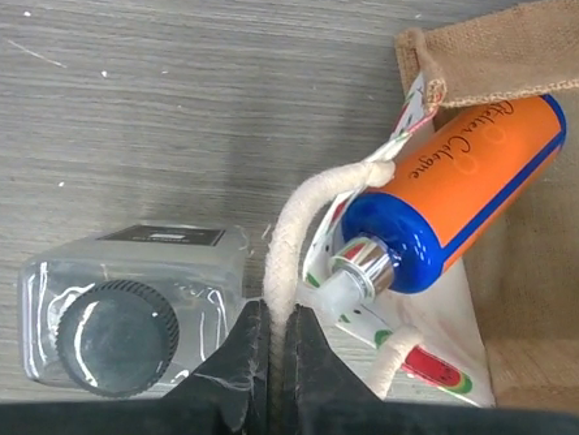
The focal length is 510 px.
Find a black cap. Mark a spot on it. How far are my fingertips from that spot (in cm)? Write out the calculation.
Where the fingertips would meet: at (275, 316), depth ≈ 14.9 cm
Black cap: at (119, 328), depth ≈ 14.9 cm
Forward = object depth - fingertip depth = 14.9 - 14.9 = 0.0 cm
Right of the fingertips ≈ -4.6 cm
Down from the fingertips ≈ 0.4 cm
Total distance = sqrt(forward^2 + right^2 + down^2) = sqrt(0.0^2 + (-4.6)^2 + 0.4^2) = 4.6 cm
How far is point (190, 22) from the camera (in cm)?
30.7
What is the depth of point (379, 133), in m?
0.32
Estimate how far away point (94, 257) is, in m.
0.17
